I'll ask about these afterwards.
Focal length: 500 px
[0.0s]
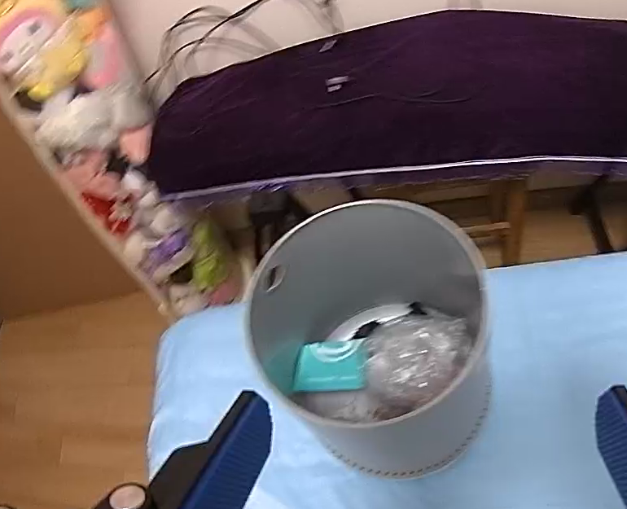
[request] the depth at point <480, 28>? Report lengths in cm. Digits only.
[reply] 75.6
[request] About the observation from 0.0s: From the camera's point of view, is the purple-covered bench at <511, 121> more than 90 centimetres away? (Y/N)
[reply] N
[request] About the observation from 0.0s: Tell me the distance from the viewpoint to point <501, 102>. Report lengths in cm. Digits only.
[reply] 71.1
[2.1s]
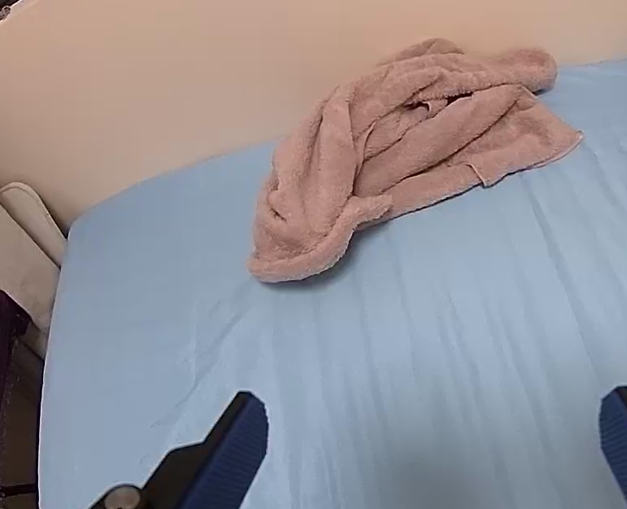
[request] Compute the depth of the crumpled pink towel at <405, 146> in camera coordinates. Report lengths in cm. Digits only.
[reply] 76.9
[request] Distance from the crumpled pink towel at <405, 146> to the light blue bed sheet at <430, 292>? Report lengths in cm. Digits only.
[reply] 24.0
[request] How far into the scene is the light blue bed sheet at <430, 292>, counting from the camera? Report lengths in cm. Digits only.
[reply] 69.7
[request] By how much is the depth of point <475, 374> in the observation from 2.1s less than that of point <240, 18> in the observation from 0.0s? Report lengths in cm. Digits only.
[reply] 23.2
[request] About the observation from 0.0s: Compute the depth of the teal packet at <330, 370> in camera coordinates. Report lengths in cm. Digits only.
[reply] 53.2
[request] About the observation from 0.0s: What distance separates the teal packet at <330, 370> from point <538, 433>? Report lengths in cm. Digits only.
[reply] 28.1
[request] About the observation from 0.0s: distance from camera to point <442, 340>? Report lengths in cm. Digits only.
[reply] 50.1
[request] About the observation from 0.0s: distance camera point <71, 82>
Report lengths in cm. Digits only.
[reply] 68.5
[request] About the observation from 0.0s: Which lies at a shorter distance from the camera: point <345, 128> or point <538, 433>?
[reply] point <538, 433>
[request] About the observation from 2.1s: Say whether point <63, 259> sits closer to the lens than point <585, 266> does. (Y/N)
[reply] N
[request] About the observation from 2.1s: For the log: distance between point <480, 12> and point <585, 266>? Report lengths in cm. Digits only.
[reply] 50.1
